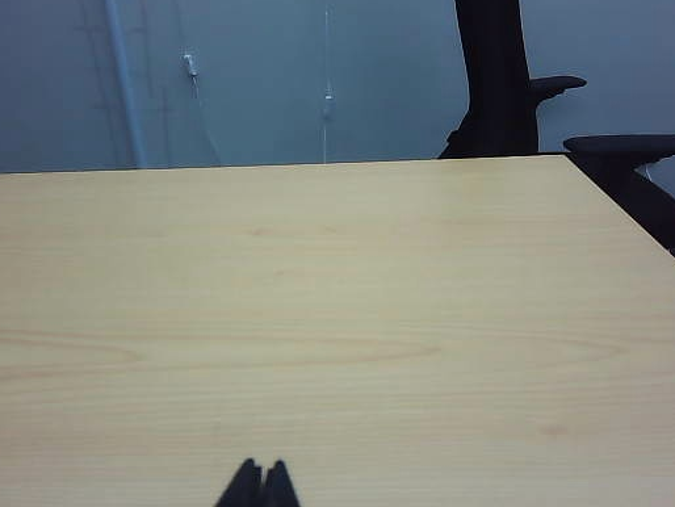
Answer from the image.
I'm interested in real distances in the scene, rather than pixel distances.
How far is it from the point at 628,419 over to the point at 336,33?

60.5 inches.

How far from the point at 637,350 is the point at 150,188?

20.9 inches.

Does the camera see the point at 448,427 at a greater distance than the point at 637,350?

No.

